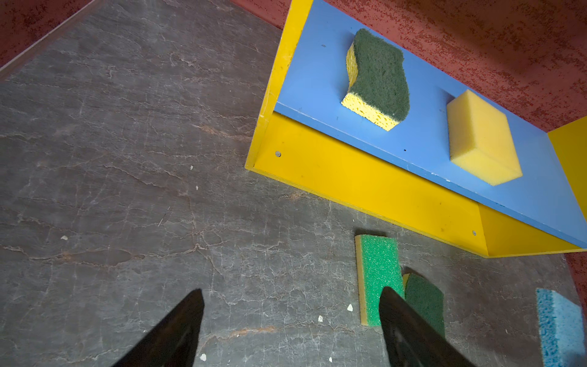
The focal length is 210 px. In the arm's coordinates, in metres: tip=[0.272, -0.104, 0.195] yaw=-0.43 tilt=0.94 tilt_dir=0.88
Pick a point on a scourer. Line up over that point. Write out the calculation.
Scourer: at (378, 94)
Where the gripper would land: (238, 291)
Offset right in the picture ≈ 0.105 m
Offset up in the picture ≈ 0.174 m
Picture right, in the arm's axes = (cos(yaw), sin(yaw)) = (cos(-0.43), sin(-0.43)) = (0.909, -0.417)
Picture up, in the arm's axes = (-sin(yaw), cos(yaw)) = (0.417, 0.909)
Move = offset right × picture right + offset up × picture up = 0.105 × (0.909, -0.417) + 0.174 × (0.417, 0.909) = (0.168, 0.114) m
Goal = tip + move = (0.272, -0.104) + (0.168, 0.114) = (0.440, 0.010) m
Length of the move = √(0.168² + 0.114²) = 0.203 m
Lined up to begin with (within 0.02 m)? 0.203 ≥ 0.02, so no
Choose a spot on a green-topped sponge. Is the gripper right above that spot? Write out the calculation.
Green-topped sponge: at (425, 297)
Where the gripper would land: (238, 291)
Offset right in the picture ≈ 0.273 m
Offset up in the picture ≈ -0.011 m
Picture right, in the arm's axes = (cos(yaw), sin(yaw)) = (cos(-0.43), sin(-0.43)) = (0.909, -0.417)
Picture up, in the arm's axes = (-sin(yaw), cos(yaw)) = (0.417, 0.909)
Move = offset right × picture right + offset up × picture up = 0.273 × (0.909, -0.417) + (-0.011) × (0.417, 0.909) = (0.244, -0.124) m
Goal = tip + move = (0.272, -0.104) + (0.244, -0.124) = (0.516, -0.228) m
Length of the move = √(0.244² + (-0.124)²) = 0.274 m
Lined up (within 0.02 m)? 0.274 ≥ 0.02, so no
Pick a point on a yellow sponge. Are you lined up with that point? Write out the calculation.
Yellow sponge: at (480, 135)
Where the gripper would land: (238, 291)
Offset right in the picture ≈ 0.238 m
Offset up in the picture ≈ 0.152 m
Picture right, in the arm's axes = (cos(yaw), sin(yaw)) = (cos(-0.43), sin(-0.43)) = (0.909, -0.417)
Picture up, in the arm's axes = (-sin(yaw), cos(yaw)) = (0.417, 0.909)
Move = offset right × picture right + offset up × picture up = 0.238 × (0.909, -0.417) + 0.152 × (0.417, 0.909) = (0.280, 0.039) m
Goal = tip + move = (0.272, -0.104) + (0.280, 0.039) = (0.552, -0.065) m
Length of the move = √(0.280² + 0.039²) = 0.283 m
Lined up (within 0.02 m)? 0.283 ≥ 0.02, so no
